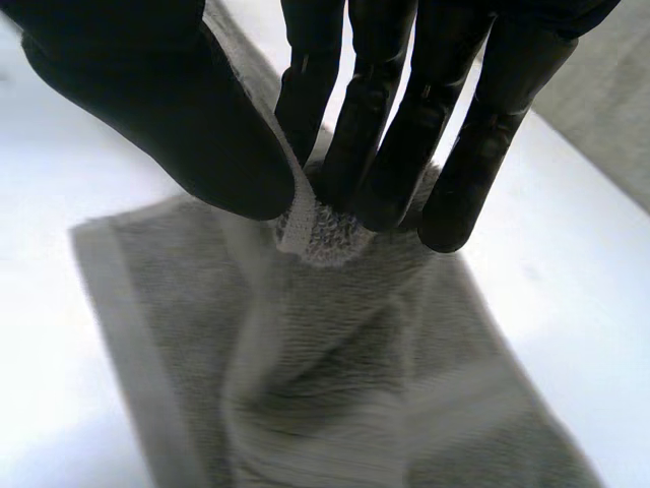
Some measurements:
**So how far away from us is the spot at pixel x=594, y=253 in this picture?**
about 0.454 m

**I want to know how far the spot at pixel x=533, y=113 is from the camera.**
about 0.612 m

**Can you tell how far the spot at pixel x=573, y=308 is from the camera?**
about 0.398 m

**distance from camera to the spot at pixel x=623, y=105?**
about 0.539 m

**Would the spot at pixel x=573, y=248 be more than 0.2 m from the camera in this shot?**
yes

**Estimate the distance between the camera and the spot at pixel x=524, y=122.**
about 0.586 m

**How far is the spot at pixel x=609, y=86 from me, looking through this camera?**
about 0.547 m

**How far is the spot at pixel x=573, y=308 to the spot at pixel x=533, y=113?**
about 0.348 m

